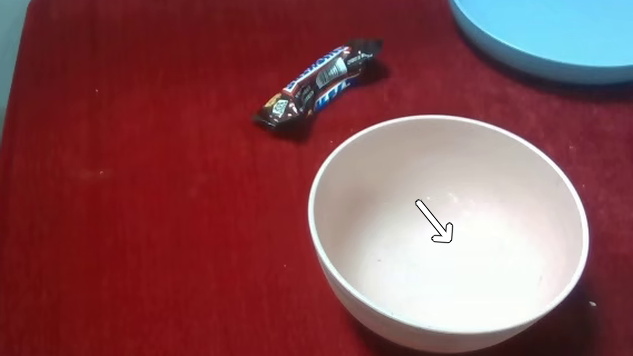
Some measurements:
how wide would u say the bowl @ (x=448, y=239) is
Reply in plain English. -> Close to 0.144 metres.
